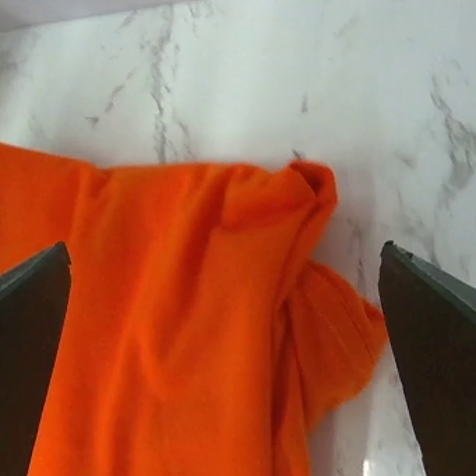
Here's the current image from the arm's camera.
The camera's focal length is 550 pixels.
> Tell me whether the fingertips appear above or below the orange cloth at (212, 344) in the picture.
The fingertips appear above the orange cloth at (212, 344) in the picture.
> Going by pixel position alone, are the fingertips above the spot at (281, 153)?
No.
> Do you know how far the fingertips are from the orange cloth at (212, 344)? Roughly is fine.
Something like 5 cm.
